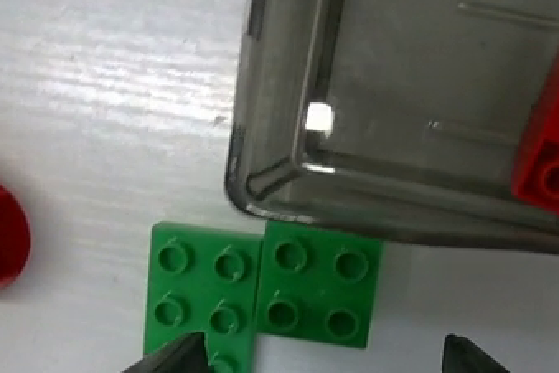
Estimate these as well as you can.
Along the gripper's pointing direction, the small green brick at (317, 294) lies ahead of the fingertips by 1.0 inches.
